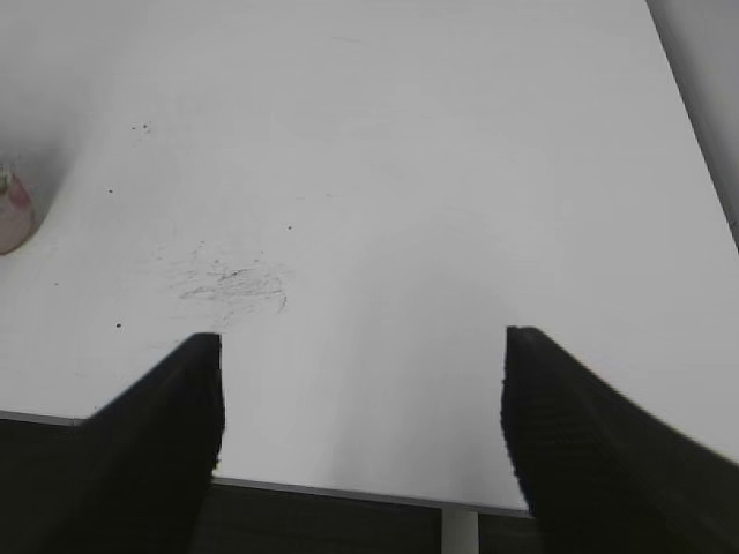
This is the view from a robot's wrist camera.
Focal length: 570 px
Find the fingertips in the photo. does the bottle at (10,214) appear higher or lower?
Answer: higher
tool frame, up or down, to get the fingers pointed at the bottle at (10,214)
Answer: down
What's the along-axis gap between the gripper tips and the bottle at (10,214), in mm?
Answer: 284 millimeters
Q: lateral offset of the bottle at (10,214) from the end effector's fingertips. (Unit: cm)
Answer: left: 24 centimeters
